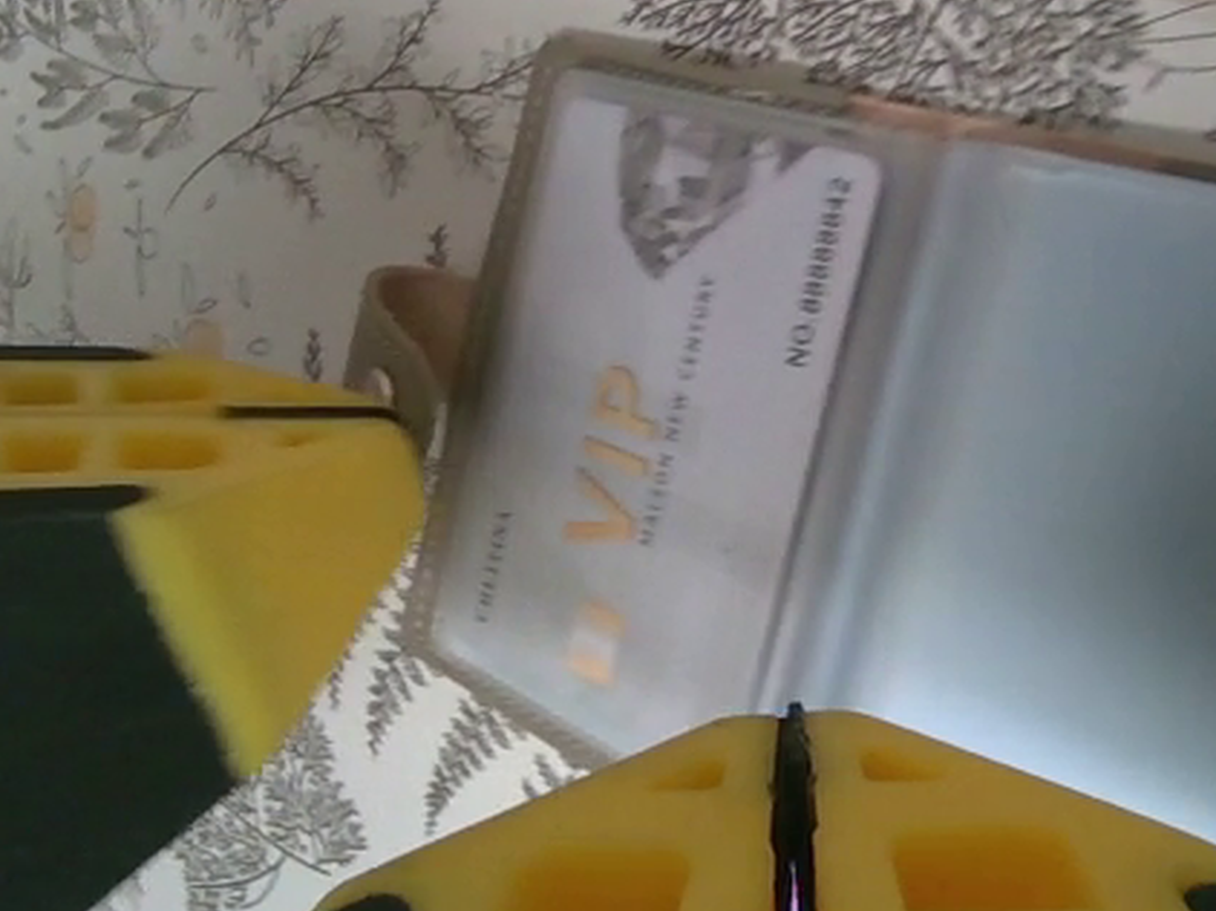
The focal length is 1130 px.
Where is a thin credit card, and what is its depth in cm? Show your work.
Pixel: (675, 309)
Edge pixels: (572, 714), (722, 124)
Apparent span = √((722 - 572)² + (714 - 124)²) = 609 px
Physical span ≈ 9.2 cm
Depth = focal length · physical span / apparent span = 1130 · 9.2 / 609 = 17.1 cm
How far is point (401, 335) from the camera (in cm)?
19.6
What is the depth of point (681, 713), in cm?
16.1
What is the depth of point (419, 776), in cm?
19.1
